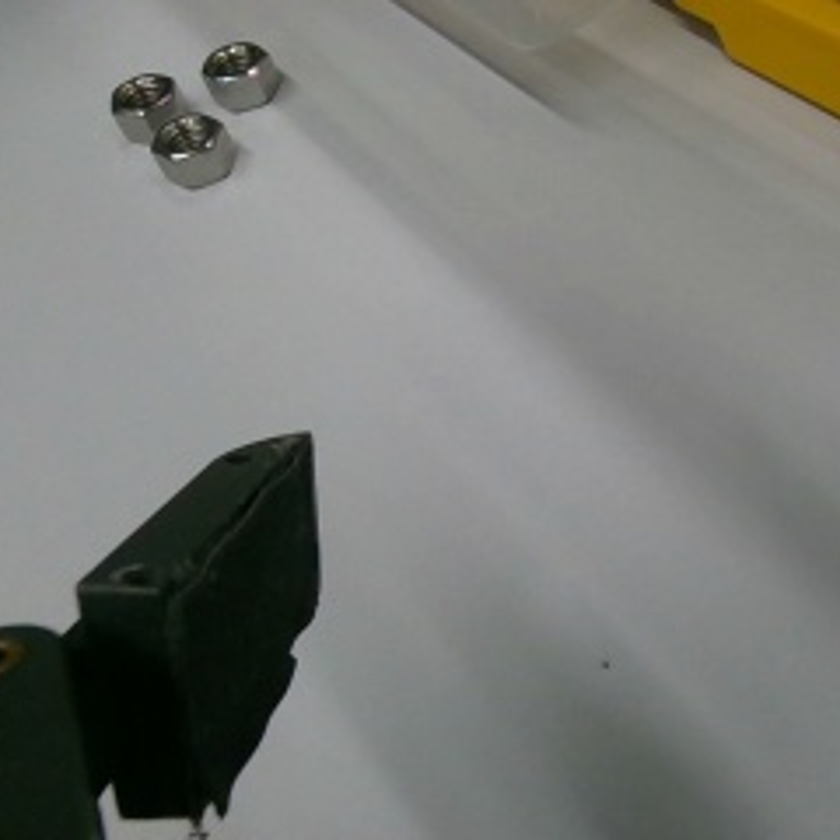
The steel nut near (141, 99): how wide?
2.1 cm
width of the small nut near (239, 75)?
2.2 cm
Estimate the camera's range to the small nut near (239, 75).
25.0 cm
